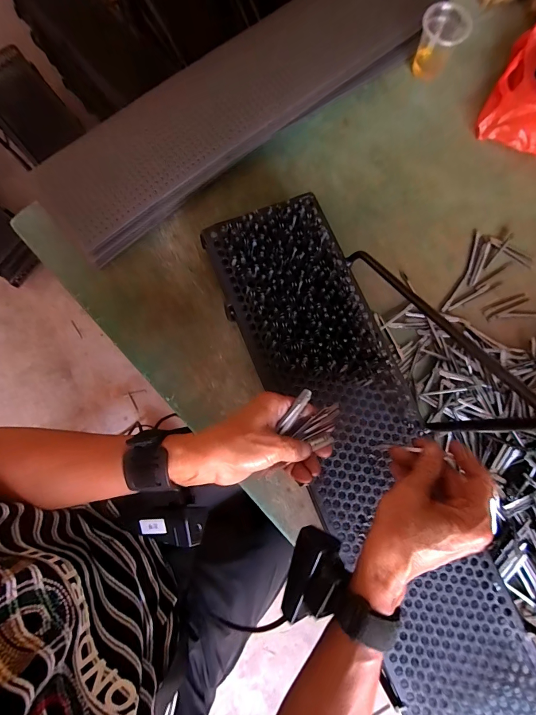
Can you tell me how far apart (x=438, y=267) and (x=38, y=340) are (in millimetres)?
1042

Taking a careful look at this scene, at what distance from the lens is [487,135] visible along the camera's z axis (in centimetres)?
51.6

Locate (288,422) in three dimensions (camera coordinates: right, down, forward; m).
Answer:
(0.018, 0.060, 0.320)

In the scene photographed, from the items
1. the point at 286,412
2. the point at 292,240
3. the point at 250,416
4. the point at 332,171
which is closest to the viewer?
the point at 250,416

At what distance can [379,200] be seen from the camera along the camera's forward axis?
0.507 meters

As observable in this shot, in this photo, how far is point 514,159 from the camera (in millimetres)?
515

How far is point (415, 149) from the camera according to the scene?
52.8 cm

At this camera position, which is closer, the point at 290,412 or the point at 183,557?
the point at 290,412

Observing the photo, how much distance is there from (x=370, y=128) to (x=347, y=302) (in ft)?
1.068

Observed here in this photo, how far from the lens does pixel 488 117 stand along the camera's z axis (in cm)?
50.6

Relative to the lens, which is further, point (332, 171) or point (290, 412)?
point (332, 171)

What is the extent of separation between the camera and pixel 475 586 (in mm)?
343

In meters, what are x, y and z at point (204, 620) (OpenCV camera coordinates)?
(-0.073, 0.303, 0.392)

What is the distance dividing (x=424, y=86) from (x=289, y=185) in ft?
0.913

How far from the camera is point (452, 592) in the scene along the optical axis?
0.342 m

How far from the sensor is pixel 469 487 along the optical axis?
0.263m

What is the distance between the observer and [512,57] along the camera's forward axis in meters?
0.531

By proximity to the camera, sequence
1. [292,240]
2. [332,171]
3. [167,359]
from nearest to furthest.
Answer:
1. [292,240]
2. [167,359]
3. [332,171]

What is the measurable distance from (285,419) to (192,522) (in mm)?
117

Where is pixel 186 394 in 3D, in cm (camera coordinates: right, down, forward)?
(-10.2, 4.7, 43.2)

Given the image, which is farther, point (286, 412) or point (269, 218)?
point (269, 218)

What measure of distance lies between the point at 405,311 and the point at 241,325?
0.732ft

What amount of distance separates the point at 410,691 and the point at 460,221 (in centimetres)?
55.2
